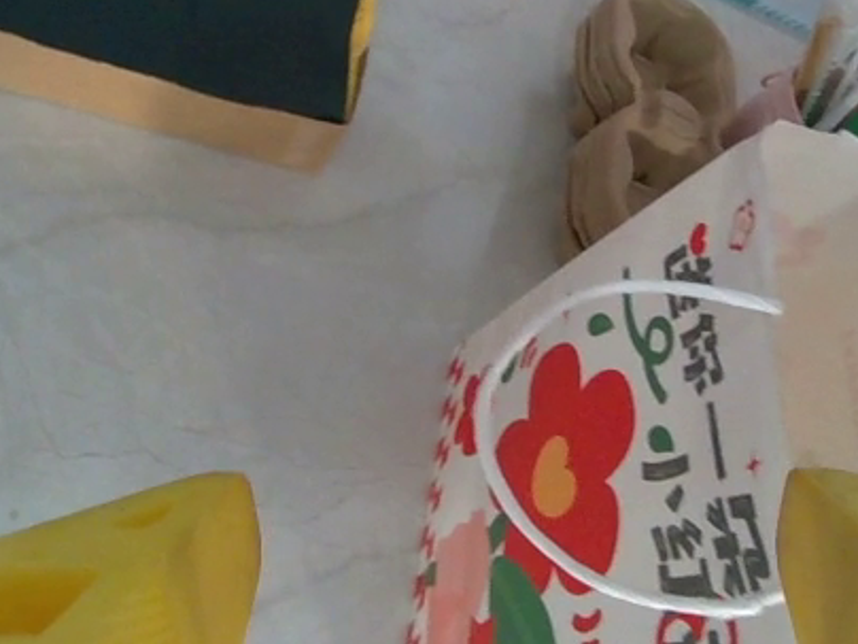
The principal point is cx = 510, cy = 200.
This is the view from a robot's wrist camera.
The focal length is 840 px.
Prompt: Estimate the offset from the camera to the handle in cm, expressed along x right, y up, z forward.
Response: 5.2, -10.7, 21.8

